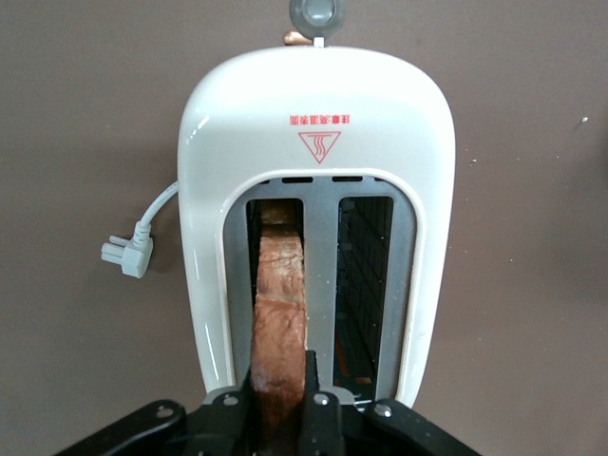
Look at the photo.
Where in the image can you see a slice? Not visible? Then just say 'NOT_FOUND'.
(281,295)
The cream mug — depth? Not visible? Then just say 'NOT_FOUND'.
NOT_FOUND
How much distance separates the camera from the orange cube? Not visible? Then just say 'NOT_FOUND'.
NOT_FOUND
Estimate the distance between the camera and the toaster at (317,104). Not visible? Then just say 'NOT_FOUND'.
0.144 metres.
